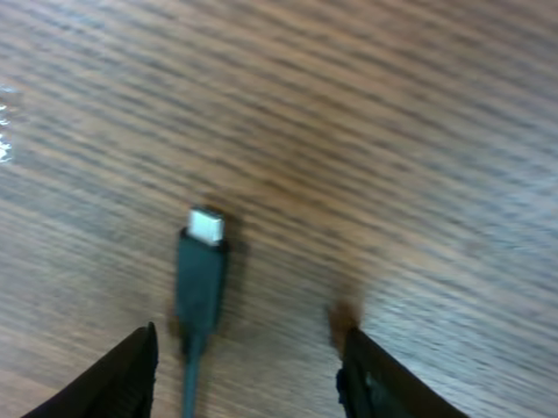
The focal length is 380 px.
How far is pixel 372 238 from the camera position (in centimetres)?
8.5

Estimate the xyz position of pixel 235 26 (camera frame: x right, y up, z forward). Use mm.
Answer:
(-8, 33, 68)

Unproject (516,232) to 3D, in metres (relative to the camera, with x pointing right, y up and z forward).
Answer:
(0.050, -0.005, 0.083)

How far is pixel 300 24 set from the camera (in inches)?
2.65

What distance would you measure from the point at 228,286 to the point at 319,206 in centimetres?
3.1

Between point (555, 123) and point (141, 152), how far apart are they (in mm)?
81

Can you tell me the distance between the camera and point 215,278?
87 mm

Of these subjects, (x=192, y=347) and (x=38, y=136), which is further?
(x=192, y=347)

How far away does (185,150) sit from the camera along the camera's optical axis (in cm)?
7.8

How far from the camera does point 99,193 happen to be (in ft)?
0.275

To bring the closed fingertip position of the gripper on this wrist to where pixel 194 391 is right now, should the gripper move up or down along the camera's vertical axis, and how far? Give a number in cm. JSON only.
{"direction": "down", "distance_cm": 2.0}

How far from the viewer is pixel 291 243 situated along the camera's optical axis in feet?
0.285

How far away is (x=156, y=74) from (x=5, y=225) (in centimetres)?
5.7

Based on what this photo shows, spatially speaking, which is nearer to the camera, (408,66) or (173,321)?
(408,66)

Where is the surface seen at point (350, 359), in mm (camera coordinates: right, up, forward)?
(16, -35, 89)

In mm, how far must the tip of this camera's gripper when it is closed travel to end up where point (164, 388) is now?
38

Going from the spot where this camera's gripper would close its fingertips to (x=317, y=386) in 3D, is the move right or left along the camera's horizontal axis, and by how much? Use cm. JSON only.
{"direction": "right", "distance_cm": 1.8}

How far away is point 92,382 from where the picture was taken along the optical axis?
0.062 metres

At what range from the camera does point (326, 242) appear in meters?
0.086

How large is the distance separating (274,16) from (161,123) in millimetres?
30

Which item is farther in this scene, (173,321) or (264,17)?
(173,321)

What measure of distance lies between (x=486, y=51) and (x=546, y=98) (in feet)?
0.047

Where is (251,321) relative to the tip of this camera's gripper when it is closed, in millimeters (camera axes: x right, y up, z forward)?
(0, 6, 3)

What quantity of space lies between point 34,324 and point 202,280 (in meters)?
0.058

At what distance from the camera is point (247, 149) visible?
0.078m
